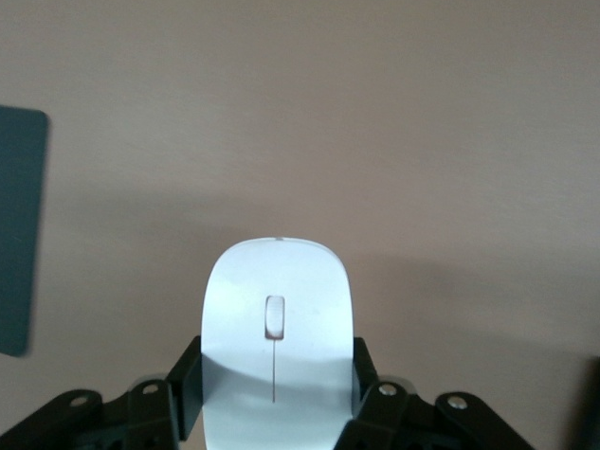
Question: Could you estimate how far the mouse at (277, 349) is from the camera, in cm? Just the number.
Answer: 12.8

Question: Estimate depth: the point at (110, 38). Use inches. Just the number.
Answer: 11.0

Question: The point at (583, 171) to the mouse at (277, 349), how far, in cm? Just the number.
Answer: 22.1

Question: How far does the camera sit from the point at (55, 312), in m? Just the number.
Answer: 0.301

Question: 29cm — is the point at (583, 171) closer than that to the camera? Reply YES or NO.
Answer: YES.

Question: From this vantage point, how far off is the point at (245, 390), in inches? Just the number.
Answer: 5.1

